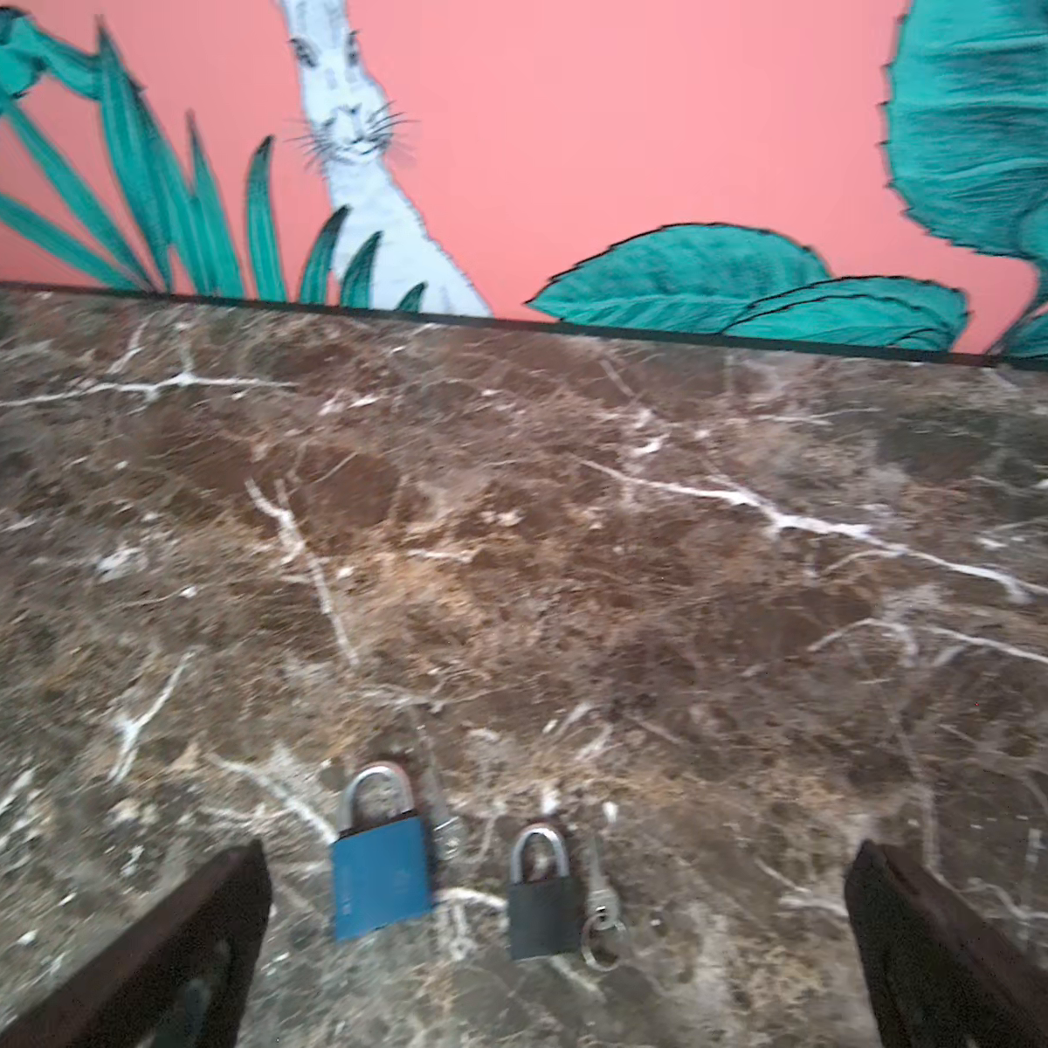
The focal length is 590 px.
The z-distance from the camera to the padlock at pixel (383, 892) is 0.27 metres.
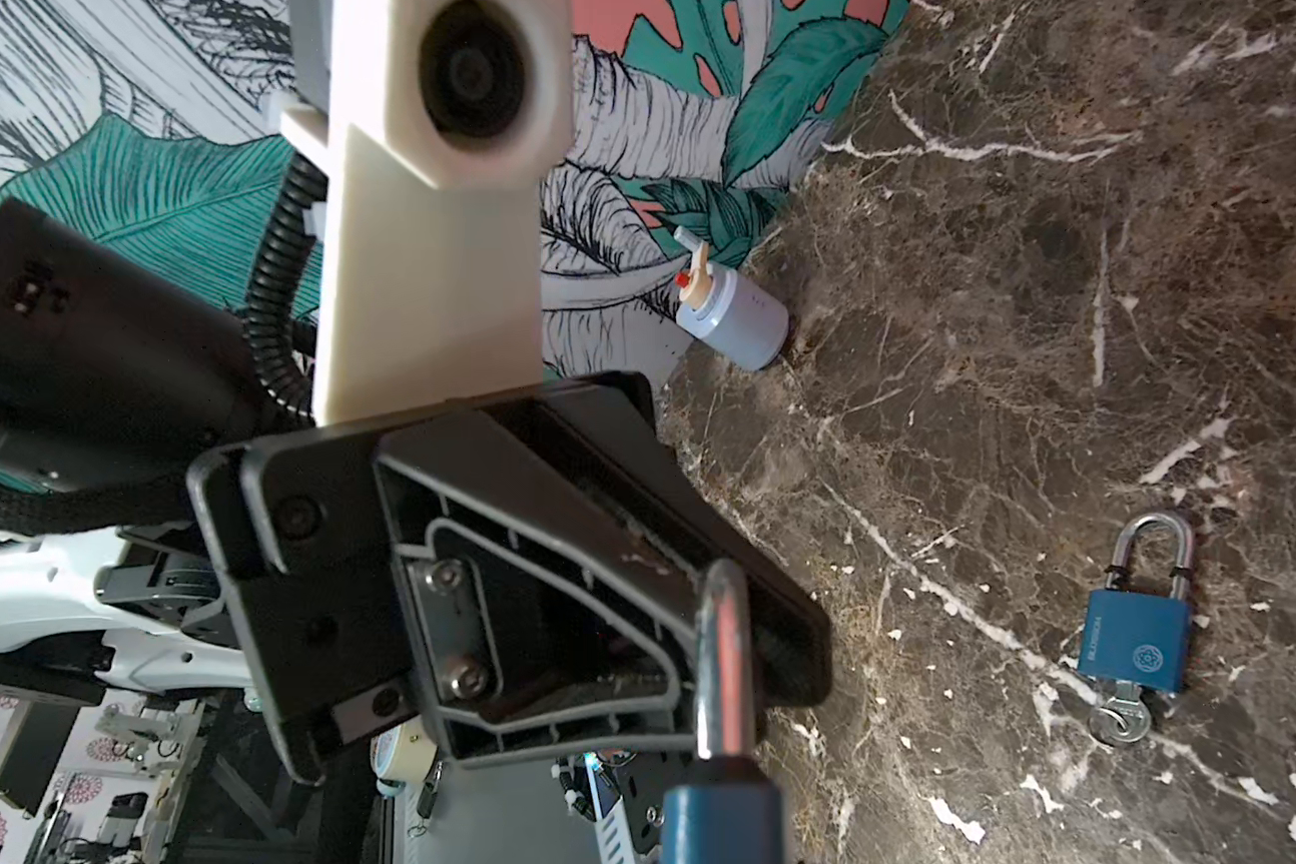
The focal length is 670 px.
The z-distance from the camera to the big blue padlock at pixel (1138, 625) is 0.27 metres.
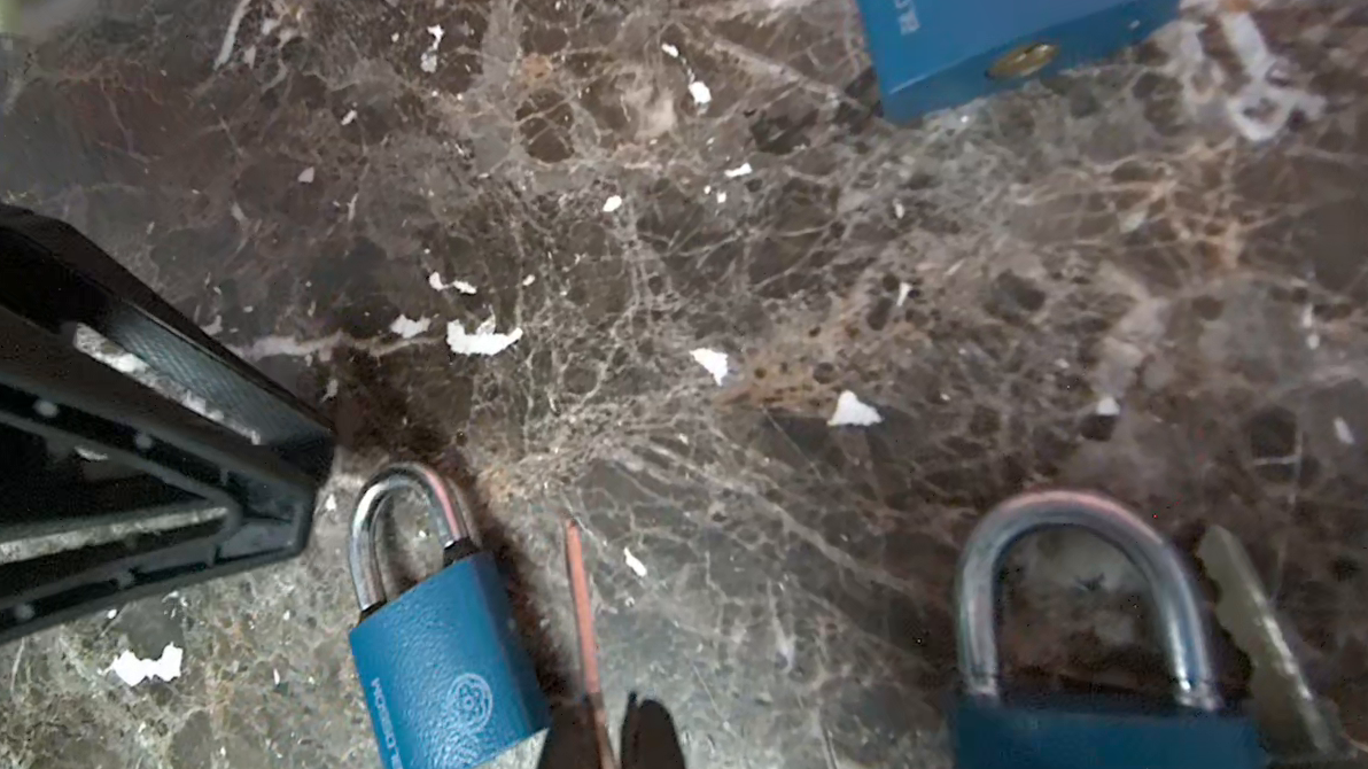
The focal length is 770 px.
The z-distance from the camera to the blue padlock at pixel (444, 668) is 0.15 metres.
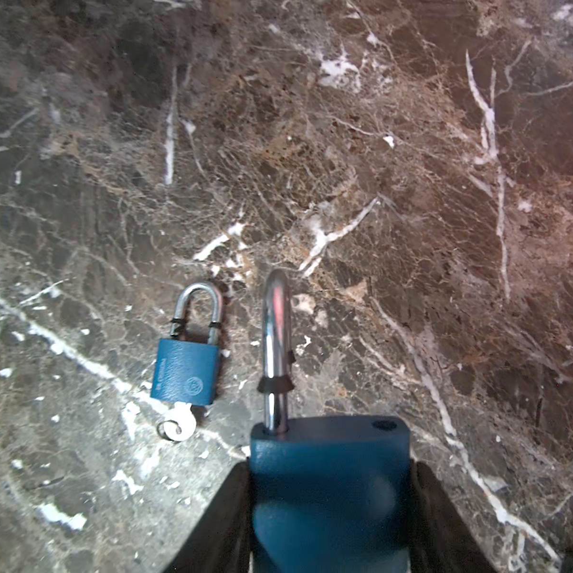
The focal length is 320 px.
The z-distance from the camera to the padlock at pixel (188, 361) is 0.19 metres.
